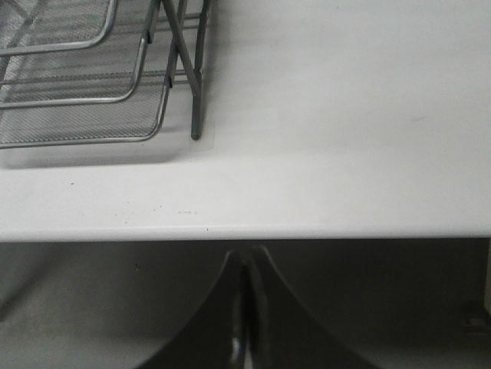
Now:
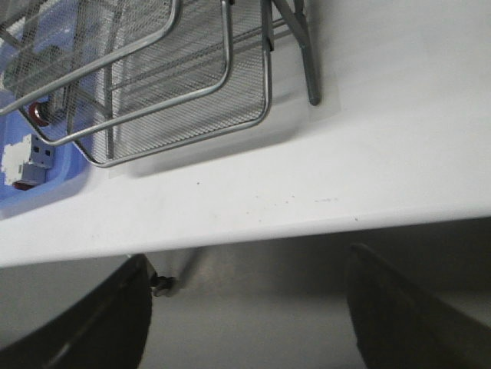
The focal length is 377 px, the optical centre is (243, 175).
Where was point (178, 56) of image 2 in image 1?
[82, 70]
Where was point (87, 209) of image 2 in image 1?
out of view
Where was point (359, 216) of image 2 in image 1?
[210, 229]
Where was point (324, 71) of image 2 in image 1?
[206, 117]
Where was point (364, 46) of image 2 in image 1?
[238, 107]
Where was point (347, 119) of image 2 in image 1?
[216, 156]
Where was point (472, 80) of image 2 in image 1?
[302, 148]
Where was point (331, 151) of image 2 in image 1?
[199, 177]
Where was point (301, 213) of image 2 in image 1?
[165, 221]
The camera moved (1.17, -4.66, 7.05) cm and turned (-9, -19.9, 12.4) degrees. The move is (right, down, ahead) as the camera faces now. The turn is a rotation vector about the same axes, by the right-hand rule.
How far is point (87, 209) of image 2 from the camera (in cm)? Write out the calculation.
Match in image 1: out of view, so can't triangulate
Depth ≈ 49.6 cm
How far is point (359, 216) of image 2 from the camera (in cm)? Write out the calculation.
Match in image 1: (210, 229)
Lens distortion: small
With the camera's turn undone = (210, 229) rotated by (9, 19.9, -12.4) degrees = (349, 162)
Parallax in y = 162 − 216 = -54 px
Pixels from centre = 162 − 175 = -13 px
Depth = (focal length × move down − pixels from centre × move ahead) / parallax = (377 × (-4.66) − (-13) × 7.05) / (-54) = (-1756.82 − (-91.65)) / (-54) = -1665.17 / (-54) = 30.8 cm
